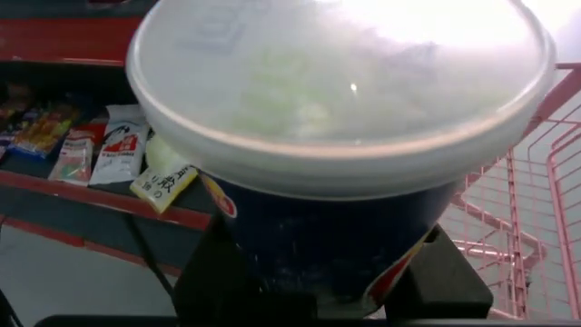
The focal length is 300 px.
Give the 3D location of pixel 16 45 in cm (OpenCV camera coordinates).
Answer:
(-28.4, -12.3, 31.6)

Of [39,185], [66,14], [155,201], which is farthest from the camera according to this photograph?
[39,185]

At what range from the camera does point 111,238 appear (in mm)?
1082

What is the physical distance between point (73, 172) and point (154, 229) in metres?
0.402

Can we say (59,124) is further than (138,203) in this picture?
Yes

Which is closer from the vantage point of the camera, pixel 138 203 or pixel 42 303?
pixel 138 203

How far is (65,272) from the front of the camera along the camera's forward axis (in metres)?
1.133

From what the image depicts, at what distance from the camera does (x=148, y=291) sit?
102.3cm

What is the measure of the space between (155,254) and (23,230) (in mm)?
717

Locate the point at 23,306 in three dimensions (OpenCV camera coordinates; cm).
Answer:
(-96.6, 52.4, 110.3)

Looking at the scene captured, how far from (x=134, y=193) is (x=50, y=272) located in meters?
0.814

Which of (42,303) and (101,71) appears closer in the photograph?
(101,71)

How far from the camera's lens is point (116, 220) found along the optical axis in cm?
112.1

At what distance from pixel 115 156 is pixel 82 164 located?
9.9cm

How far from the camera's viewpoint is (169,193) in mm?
628

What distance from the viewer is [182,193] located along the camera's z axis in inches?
25.45

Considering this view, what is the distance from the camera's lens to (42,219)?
3.909 ft

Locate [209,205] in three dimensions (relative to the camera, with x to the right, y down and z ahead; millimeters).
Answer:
(-163, 88, 623)

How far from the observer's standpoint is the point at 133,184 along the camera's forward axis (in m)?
0.661

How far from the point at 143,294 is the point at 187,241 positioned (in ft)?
0.773

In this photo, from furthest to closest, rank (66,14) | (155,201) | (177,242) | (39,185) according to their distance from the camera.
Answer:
(177,242) → (39,185) → (155,201) → (66,14)

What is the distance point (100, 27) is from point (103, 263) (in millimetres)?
1107

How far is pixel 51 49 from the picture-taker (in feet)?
0.998
